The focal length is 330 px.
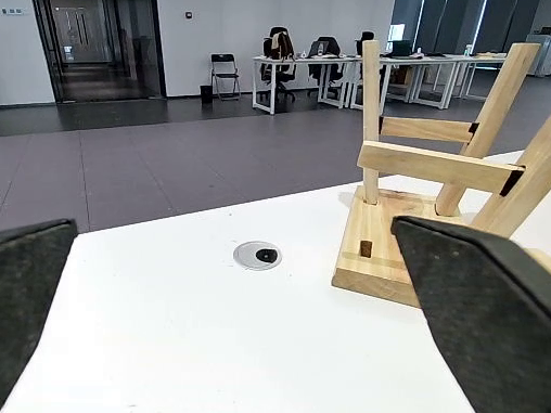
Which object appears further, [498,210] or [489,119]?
[489,119]

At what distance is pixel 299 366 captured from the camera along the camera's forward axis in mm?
261

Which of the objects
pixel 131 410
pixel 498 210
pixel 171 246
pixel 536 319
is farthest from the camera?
pixel 171 246

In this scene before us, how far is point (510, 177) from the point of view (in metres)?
0.291

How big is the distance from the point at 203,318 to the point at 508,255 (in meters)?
0.285

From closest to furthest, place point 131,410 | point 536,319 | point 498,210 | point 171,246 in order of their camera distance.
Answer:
point 536,319 < point 131,410 < point 498,210 < point 171,246

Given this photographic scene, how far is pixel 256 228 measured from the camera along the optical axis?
471mm

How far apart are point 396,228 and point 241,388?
0.667ft

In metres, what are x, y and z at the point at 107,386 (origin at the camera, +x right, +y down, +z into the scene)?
(-0.126, 0.136, 0.236)

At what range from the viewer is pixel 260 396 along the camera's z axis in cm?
23.7

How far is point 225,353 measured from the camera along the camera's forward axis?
0.270 meters

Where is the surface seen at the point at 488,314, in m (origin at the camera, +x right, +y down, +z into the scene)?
(0.040, 0.020, 0.063)

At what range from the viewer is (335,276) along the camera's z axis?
0.352m

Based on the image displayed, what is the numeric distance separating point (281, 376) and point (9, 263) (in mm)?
232

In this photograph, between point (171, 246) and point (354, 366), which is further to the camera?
point (171, 246)

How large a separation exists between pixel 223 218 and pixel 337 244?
172 millimetres

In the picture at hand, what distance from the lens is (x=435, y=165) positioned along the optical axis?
0.315 meters

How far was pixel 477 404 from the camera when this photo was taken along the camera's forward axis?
0.065 m

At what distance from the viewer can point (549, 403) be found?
0.155ft

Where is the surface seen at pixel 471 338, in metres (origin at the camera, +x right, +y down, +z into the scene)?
(0.039, 0.027, 0.068)

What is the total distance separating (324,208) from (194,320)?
30.5cm

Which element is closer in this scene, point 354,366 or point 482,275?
point 482,275

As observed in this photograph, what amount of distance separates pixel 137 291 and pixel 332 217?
0.303 metres
